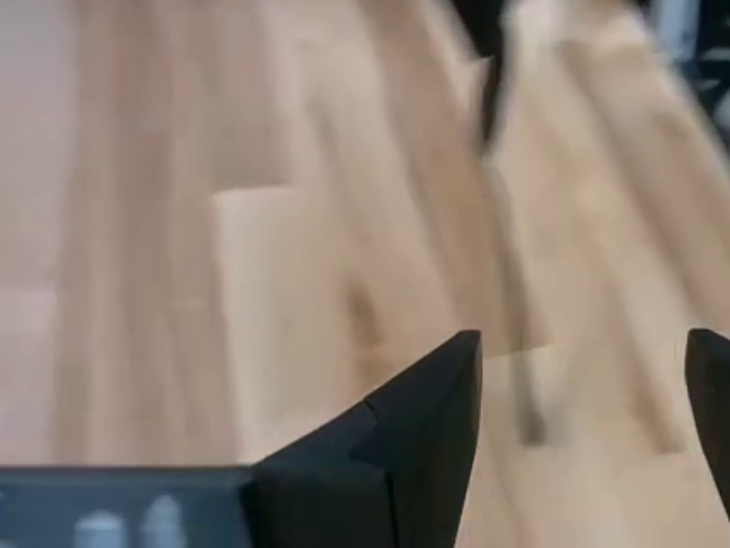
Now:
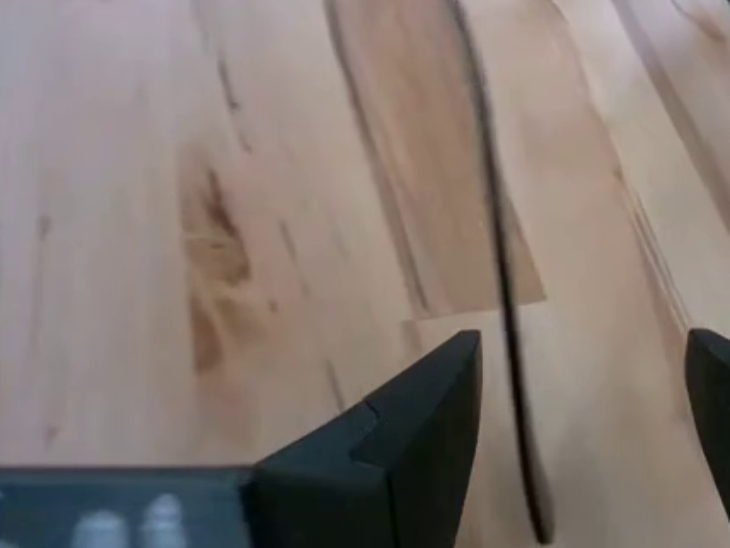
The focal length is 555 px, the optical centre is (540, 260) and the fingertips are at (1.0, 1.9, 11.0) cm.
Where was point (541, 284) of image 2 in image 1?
[545, 333]
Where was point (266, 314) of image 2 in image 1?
[389, 368]
